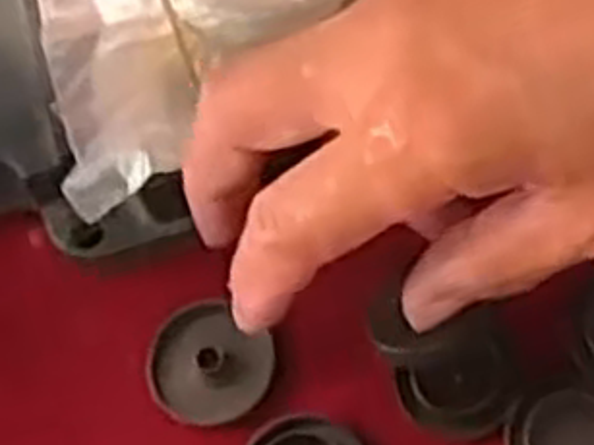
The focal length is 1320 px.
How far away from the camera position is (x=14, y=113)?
14.53 inches

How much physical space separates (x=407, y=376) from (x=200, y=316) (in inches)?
2.36

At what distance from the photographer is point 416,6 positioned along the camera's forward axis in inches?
10.84

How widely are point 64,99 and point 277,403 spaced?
0.098 metres

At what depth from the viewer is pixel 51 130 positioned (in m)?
0.366

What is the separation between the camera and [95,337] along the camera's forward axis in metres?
0.369

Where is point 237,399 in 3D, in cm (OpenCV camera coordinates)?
(-1.5, 4.6, 35.3)

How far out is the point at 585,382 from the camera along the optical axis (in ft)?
1.102

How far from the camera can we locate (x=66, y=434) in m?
0.361

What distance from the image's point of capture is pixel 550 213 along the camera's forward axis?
28.9 cm

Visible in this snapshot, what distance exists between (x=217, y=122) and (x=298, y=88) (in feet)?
0.078

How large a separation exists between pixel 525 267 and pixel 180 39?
11.7 cm

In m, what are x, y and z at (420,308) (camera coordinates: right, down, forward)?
(0.031, 0.021, 0.325)

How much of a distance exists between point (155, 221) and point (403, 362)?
0.080 meters

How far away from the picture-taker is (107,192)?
34.3 cm

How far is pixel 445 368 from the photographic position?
0.344 metres

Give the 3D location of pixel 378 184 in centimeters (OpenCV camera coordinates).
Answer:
(1.7, -0.8, 27.5)
